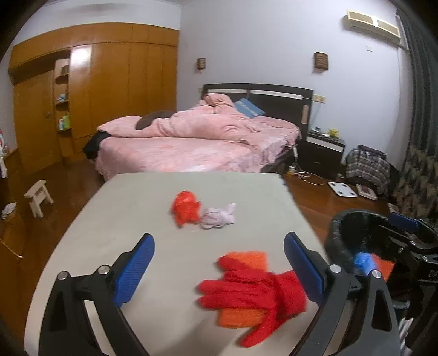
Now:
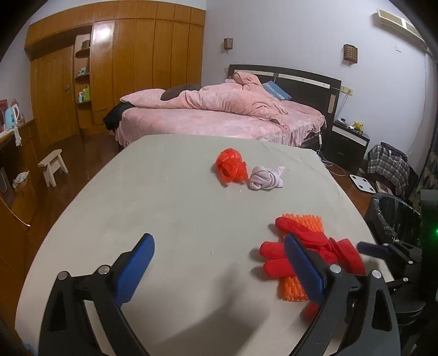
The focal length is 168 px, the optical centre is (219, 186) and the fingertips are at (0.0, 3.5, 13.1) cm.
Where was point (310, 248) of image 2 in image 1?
[247, 283]
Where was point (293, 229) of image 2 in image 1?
[233, 267]
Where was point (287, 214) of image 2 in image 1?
[230, 253]
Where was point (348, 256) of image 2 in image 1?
[287, 288]
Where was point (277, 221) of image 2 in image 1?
[220, 260]
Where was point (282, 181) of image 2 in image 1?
[233, 217]
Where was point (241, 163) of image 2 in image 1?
[195, 204]
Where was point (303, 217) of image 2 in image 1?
[245, 254]
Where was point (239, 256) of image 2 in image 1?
[186, 291]
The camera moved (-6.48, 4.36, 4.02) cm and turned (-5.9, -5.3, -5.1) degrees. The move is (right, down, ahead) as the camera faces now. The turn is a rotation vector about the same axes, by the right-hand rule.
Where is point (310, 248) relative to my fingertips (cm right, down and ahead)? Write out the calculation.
Match in image 1: (247, 283)
Lens distortion: too large to triangulate
Depth ≈ 17.3 cm
Right of the camera ≈ 11.1 cm
Down from the camera ≈ 7.5 cm
From the fingertips = (right, down, depth) - fingertips = (11.1, 7.5, 17.3) - (0.0, 3.5, 13.1) = (11.1, 4.0, 4.2) cm
Would closing now pinch that exact spot? no
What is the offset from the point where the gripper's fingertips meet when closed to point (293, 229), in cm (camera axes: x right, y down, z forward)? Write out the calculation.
Match in image 1: (233, 267)
Lens distortion: too large to triangulate
Depth ≈ 19.7 cm
Right of the camera ≈ 9.6 cm
Down from the camera ≈ 5.5 cm
From the fingertips = (right, down, depth) - fingertips = (9.6, 5.5, 19.7) - (0.0, 3.5, 13.1) = (9.6, 2.0, 6.6) cm
Would closing now pinch that exact spot? no
